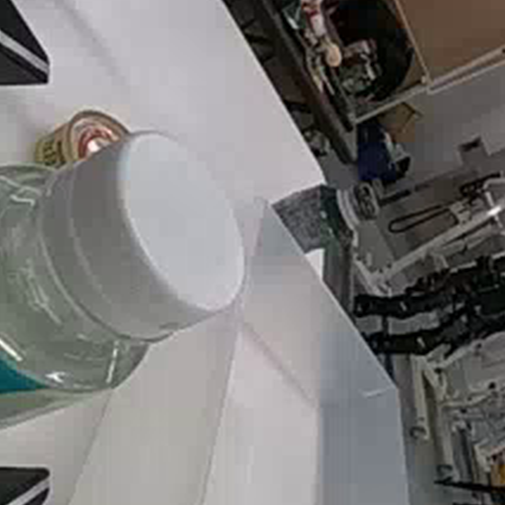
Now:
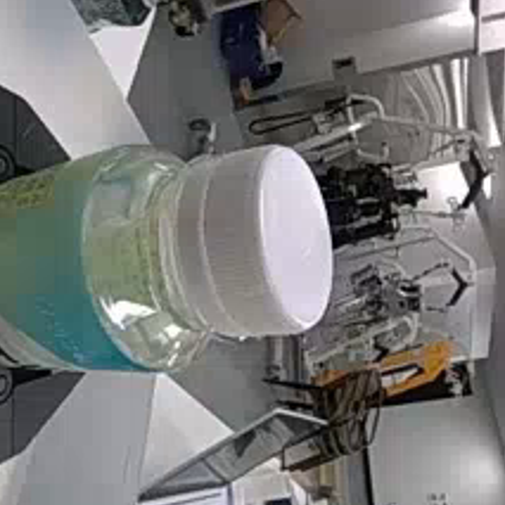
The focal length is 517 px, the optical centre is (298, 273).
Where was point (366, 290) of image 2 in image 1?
out of view
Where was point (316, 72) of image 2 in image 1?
[444, 161]
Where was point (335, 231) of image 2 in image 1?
[493, 319]
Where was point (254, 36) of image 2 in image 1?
[380, 140]
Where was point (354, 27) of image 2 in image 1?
[476, 110]
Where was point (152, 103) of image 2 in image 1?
hidden
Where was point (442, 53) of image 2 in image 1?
out of view
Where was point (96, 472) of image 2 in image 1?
out of view
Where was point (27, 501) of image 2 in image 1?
out of view
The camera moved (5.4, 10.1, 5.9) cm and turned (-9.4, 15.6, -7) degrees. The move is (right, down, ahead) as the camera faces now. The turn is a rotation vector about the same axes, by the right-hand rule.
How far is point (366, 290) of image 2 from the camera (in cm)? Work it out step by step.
In image 1: out of view, so can't triangulate
Depth by eye ≈ 411.1 cm
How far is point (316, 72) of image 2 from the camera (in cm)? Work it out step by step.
In image 1: (444, 161)
Lens distortion: small
Corrected for the turn = (444, 161) rotated by (9.4, -15.6, 7) degrees = (321, 85)
Shift in y = 85 − 72 = 13 px
Pixels from centre = 85 − 273 = -188 px
Depth = (focal length × move down − pixels from centre × move ahead) / shift = (517 × 10.1 − (-188) × 5.9) / 13 = (5221.7 − (-1109.2)) / 13 = 6330.9 / 13 = 487.0 cm
